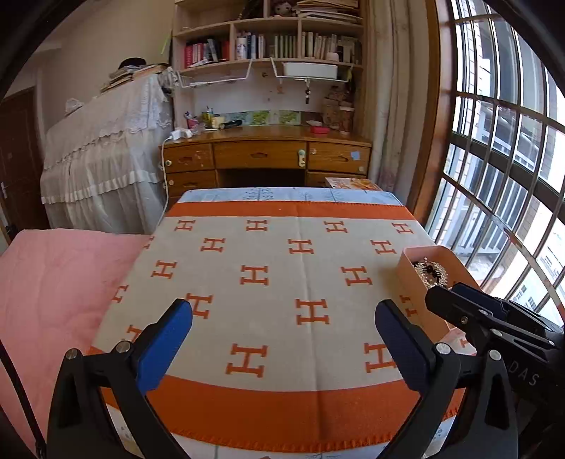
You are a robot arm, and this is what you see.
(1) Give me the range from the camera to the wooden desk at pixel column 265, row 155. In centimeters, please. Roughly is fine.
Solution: 107 centimeters
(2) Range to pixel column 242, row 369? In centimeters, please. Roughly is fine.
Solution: 23 centimeters
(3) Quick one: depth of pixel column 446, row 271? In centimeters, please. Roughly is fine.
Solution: 34 centimeters
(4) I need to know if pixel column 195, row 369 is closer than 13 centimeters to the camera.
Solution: Nope
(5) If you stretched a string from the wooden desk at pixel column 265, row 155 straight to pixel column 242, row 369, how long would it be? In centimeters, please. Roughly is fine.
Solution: 103 centimeters
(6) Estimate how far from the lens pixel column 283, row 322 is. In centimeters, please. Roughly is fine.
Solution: 29 centimeters
